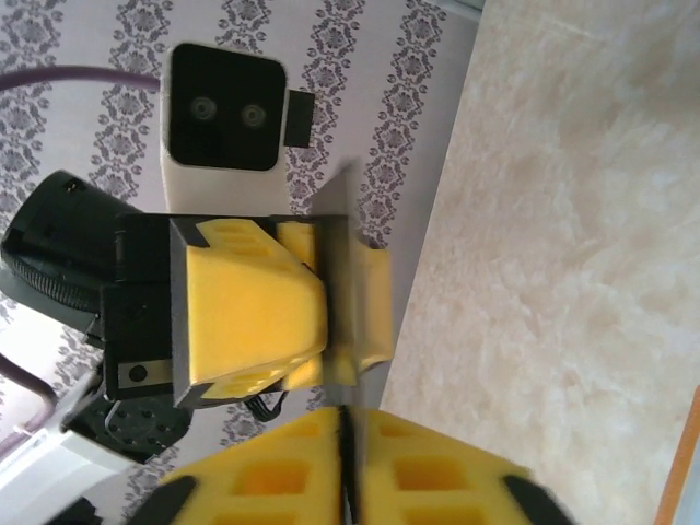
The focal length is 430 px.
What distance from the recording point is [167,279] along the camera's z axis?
0.152 meters

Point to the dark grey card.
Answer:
(337, 235)

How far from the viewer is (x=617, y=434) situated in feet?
0.905

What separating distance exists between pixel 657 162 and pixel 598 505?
0.232m

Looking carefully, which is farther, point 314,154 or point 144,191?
point 314,154

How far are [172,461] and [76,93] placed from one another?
570 millimetres

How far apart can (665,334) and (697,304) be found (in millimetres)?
25

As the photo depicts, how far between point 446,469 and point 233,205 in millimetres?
132

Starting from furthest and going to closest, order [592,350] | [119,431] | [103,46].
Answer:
[103,46] > [592,350] > [119,431]

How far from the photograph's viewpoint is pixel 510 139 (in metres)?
0.482

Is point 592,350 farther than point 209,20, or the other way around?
point 209,20

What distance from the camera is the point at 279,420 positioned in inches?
29.08

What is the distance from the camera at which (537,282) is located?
38.6 centimetres

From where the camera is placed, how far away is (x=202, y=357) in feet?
0.320

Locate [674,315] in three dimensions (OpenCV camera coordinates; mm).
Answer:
(195, 29, 256)

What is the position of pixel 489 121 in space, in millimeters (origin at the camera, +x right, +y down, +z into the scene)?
(176, -183, 541)

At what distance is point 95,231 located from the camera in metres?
0.206

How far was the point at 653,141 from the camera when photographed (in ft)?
0.971
